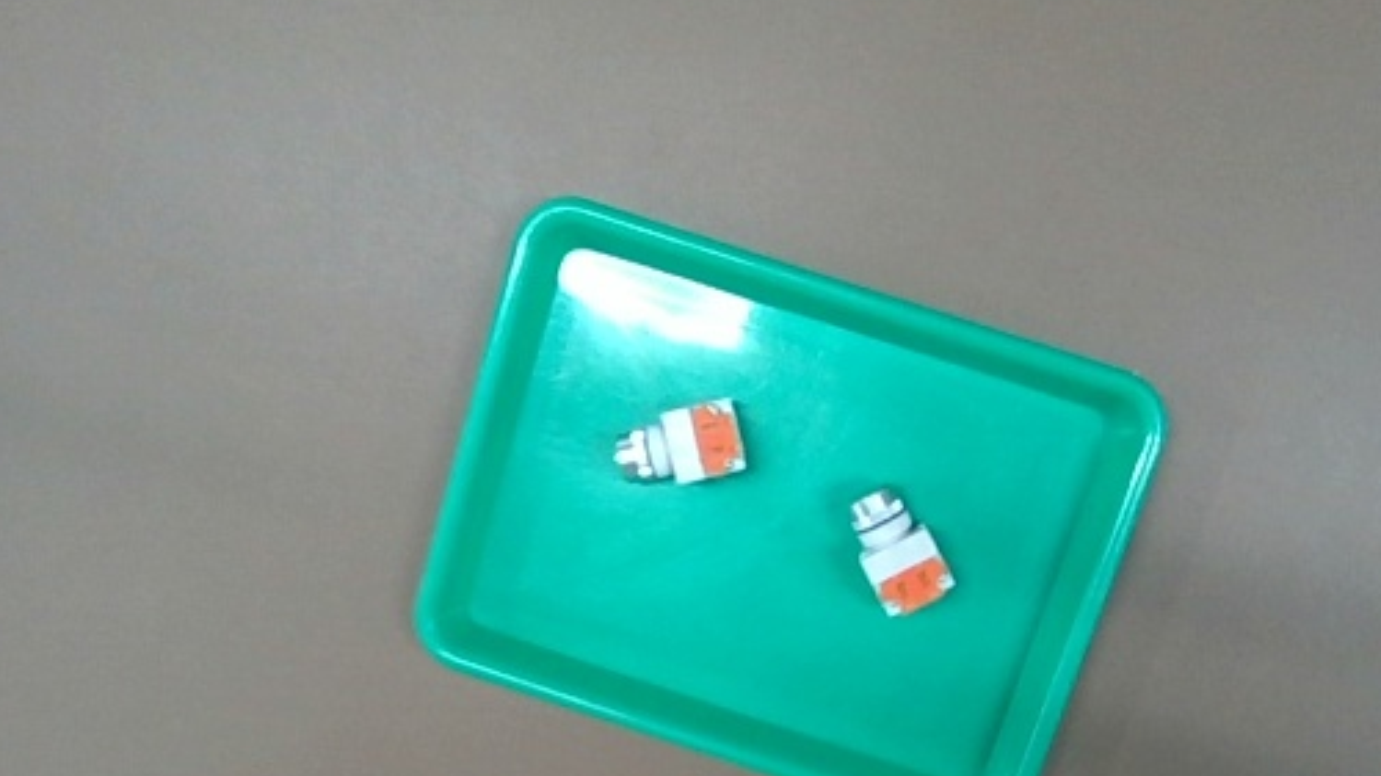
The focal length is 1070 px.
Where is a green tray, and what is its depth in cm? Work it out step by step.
Position in the image: (702, 614)
Edges: (468, 420), (1094, 620)
Size in pixels = √((1094 − 468)² + (620 − 420)²) = 657 px
True size ≈ 33.5 cm
Distance from the camera = focal length × true size / size in pixels = 1070 × 33.5 / 657 = 54.6 cm
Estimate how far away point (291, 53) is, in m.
0.551
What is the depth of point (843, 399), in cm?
55.7
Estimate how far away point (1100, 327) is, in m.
0.542
